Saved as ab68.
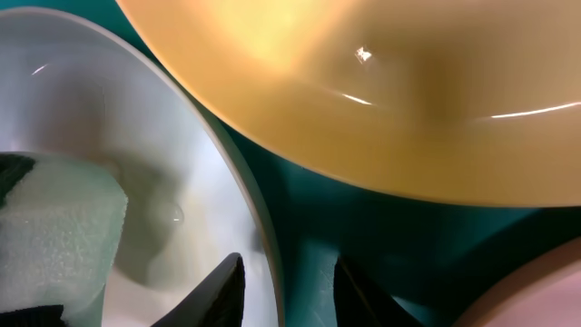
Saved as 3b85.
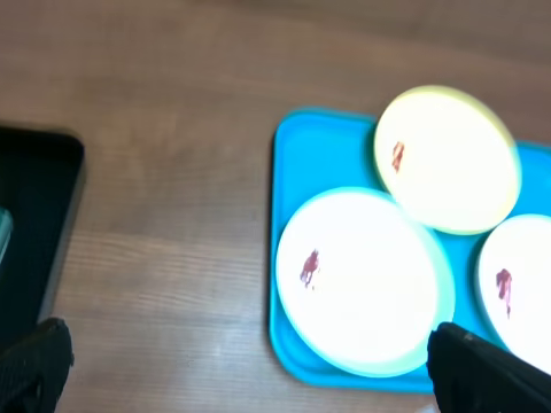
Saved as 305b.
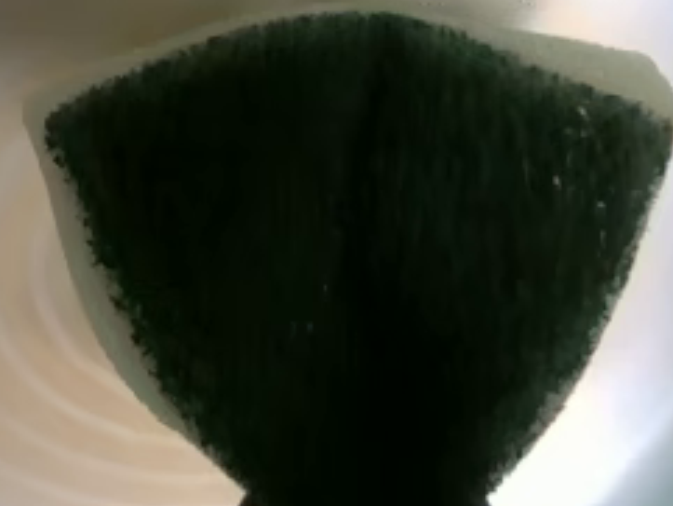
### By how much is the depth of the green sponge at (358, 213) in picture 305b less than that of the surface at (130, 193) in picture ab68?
5.7 cm

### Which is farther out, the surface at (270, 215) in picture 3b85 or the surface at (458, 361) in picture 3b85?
the surface at (270, 215) in picture 3b85

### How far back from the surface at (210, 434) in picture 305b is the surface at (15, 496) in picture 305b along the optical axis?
about 7.4 cm

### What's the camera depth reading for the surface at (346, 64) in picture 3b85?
about 52.8 cm

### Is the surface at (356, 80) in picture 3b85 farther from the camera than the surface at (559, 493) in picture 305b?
yes

